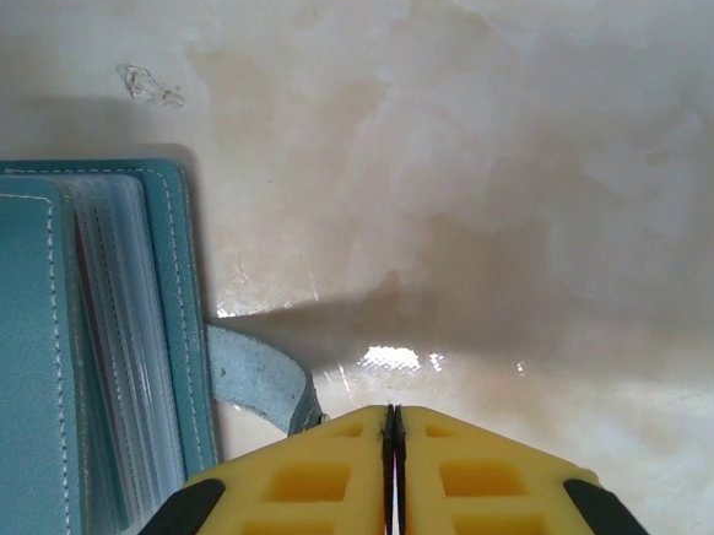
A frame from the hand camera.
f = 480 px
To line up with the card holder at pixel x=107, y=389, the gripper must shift left.
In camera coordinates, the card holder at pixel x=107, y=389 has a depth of 4 in.
